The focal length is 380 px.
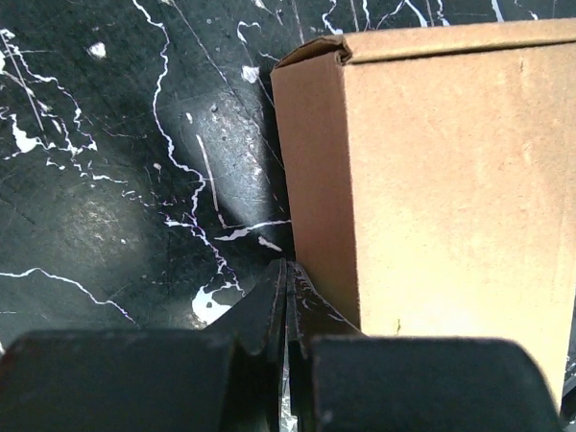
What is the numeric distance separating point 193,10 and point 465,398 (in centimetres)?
13.2

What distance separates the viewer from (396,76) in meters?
0.09

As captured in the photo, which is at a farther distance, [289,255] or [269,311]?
[289,255]

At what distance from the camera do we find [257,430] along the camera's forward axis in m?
0.06

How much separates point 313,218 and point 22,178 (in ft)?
0.31

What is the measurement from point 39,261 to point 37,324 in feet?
0.08

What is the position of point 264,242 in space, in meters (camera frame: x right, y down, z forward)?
(-0.009, 0.011, 0.151)

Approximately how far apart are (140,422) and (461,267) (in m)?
0.11

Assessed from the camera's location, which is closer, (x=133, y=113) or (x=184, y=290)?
(x=133, y=113)

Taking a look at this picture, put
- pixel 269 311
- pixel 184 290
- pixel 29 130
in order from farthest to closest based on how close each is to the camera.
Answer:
pixel 184 290, pixel 29 130, pixel 269 311

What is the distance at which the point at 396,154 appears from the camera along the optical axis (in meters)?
0.10

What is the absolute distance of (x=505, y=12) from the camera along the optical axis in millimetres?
156

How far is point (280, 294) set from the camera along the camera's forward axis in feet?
0.34

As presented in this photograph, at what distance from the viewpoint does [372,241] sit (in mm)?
103

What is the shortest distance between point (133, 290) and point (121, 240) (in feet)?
0.07

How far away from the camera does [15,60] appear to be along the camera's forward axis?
0.368 feet

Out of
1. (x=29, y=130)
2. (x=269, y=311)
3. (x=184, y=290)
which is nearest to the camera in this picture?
(x=269, y=311)

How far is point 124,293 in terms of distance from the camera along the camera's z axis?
0.14 metres

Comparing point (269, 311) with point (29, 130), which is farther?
point (29, 130)

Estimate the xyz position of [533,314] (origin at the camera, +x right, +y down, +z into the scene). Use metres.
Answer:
(0.088, 0.035, 0.132)

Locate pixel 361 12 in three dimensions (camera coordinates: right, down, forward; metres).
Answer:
(0.027, -0.076, 0.138)

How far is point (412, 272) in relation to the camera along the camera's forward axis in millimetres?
110

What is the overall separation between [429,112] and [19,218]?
0.13 metres
